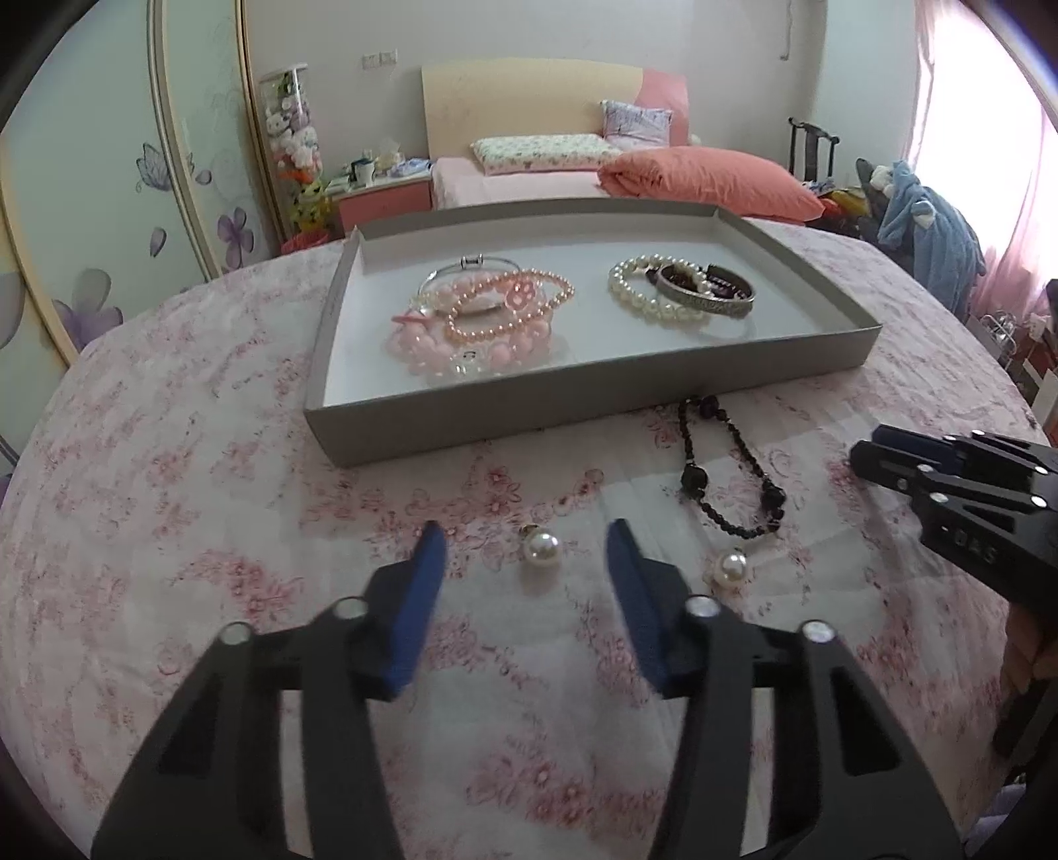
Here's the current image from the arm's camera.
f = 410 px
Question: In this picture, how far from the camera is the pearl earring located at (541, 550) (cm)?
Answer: 12.7

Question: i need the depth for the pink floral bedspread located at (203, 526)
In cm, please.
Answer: 13.6

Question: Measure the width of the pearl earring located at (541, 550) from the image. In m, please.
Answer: 0.013

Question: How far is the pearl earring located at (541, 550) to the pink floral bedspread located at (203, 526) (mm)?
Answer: 150

